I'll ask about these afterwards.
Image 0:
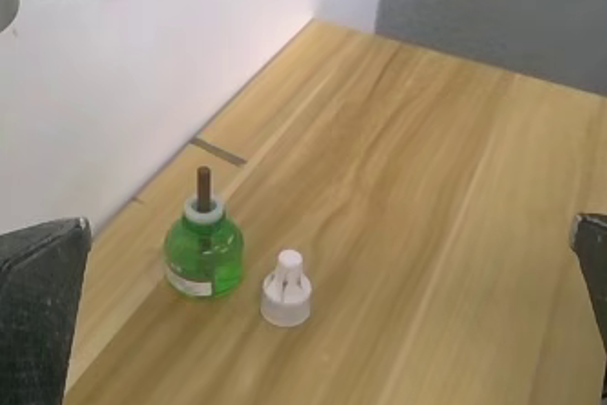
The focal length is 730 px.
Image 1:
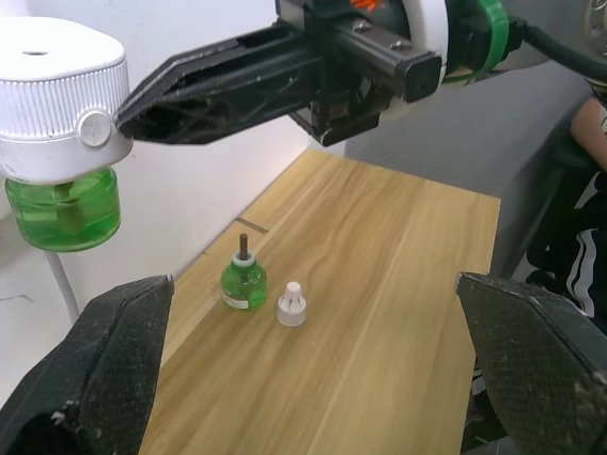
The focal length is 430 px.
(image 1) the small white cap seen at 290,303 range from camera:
15.4 inches.
